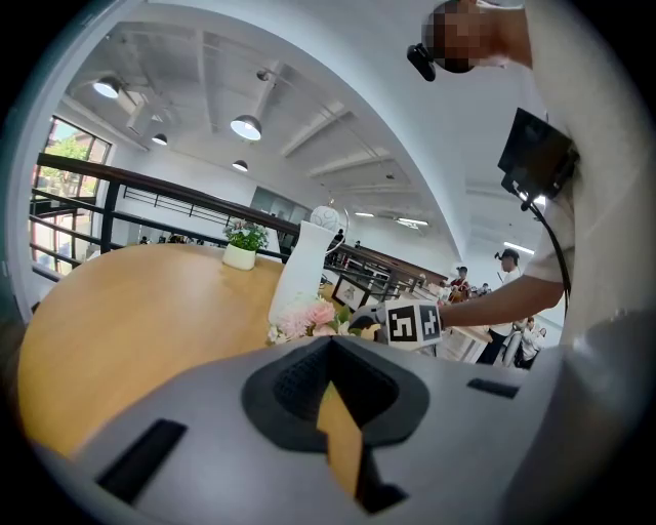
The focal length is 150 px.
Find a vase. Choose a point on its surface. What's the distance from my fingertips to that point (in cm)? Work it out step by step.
Where the fingertips would meet: pixel (337, 332), depth ≈ 11.0 cm
Vase: pixel (303, 269), depth ≈ 30.4 cm
Ahead = object depth − fingertip depth = 30.4 − 11.0 = 19.4 cm
Right of the fingertips ≈ -5.4 cm
Down from the fingertips ≈ -3.9 cm
Straight-line distance = √(ahead² + right² + down²) = √(19.4² + (-5.4)² + (-3.9)²) = 20.5 cm
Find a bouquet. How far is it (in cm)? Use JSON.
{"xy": [311, 316], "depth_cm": 22.8}
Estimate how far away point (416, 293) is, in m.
1.437
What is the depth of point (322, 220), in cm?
60.7
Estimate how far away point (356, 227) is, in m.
6.130
